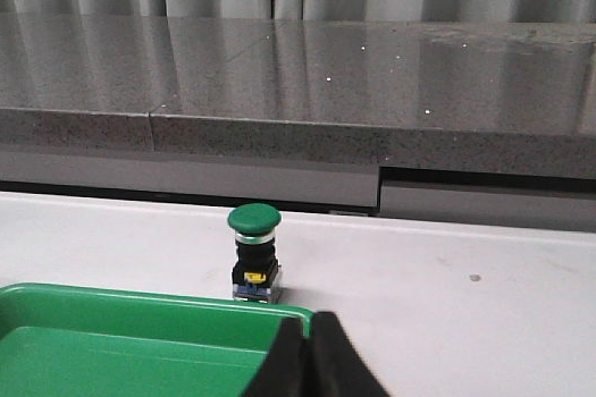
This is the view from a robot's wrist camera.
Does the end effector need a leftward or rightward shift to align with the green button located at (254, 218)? left
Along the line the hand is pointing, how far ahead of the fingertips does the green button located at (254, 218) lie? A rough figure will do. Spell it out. eleven inches
